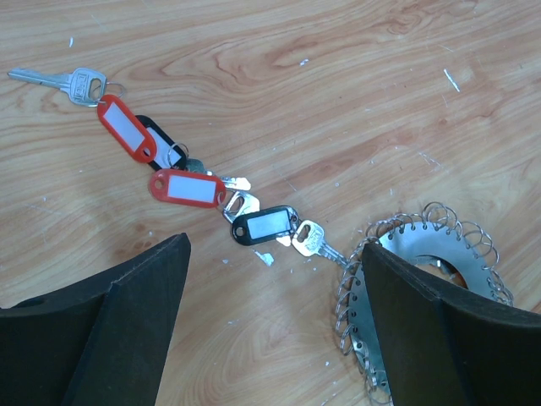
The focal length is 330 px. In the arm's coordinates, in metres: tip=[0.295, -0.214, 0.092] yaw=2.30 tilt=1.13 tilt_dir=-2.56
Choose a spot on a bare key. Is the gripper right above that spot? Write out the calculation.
Bare key: at (308, 241)
Going straight down, the gripper lands at: (239, 258)
Offset right in the picture ≈ 0.051 m
Offset up in the picture ≈ 0.015 m
Picture right, in the arm's axes = (cos(yaw), sin(yaw)) = (cos(2.30), sin(2.30)) = (-0.666, 0.746)
Picture up, in the arm's axes = (-sin(yaw), cos(yaw)) = (-0.746, -0.666)
Move = offset right * picture right + offset up * picture up = 0.051 * (-0.666, 0.746) + 0.015 * (-0.746, -0.666) = (-0.045, 0.028) m
Goal = tip + move = (0.295, -0.214) + (-0.045, 0.028) = (0.250, -0.186) m
Distance to move = sqrt((-0.045)^2 + 0.028^2) = 0.053 m
Lined up (within 0.02 m)? 0.053 >= 0.02, so no
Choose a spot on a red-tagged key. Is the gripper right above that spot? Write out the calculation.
Red-tagged key: at (115, 116)
Going straight down, the gripper lands at: (239, 258)
Offset right in the picture ≈ -0.085 m
Offset up in the picture ≈ 0.083 m
Picture right, in the arm's axes = (cos(yaw), sin(yaw)) = (cos(2.30), sin(2.30)) = (-0.666, 0.746)
Picture up, in the arm's axes = (-sin(yaw), cos(yaw)) = (-0.746, -0.666)
Move = offset right * picture right + offset up * picture up = -0.085 * (-0.666, 0.746) + 0.083 * (-0.746, -0.666) = (-0.005, -0.119) m
Goal = tip + move = (0.295, -0.214) + (-0.005, -0.119) = (0.290, -0.333) m
Distance to move = sqrt((-0.005)^2 + (-0.119)^2) = 0.119 m
Lined up (within 0.02 m)? 0.119 >= 0.02, so no
